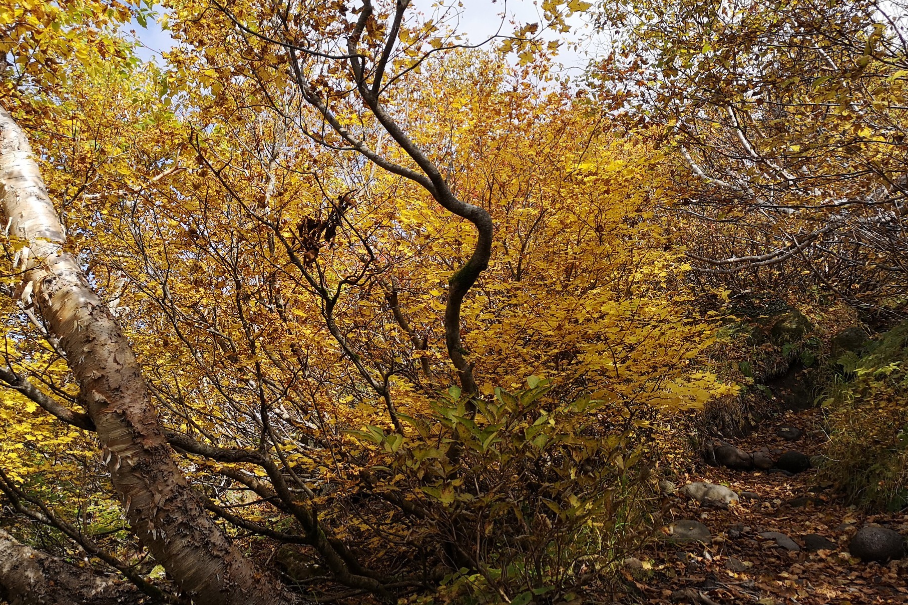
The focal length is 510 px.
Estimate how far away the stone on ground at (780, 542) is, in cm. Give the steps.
Endpoints: (763, 532), (800, 550)
Real span ≈ 40.2 cm
Apparent span = √((800 − 763)² + (550 − 532)²) = 41 px
Depth = focal length × real span / apparent span = 510 × 40.2 / 41 = 500.0 cm
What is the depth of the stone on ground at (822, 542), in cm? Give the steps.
Endpoints: (803, 546), (836, 544)
Real span ≈ 32.1 cm
Apparent span = √((836 − 803)² + (546 − 544)²) = 33 px
Depth = focal length × real span / apparent span = 510 × 32.1 / 33 = 496.1 cm
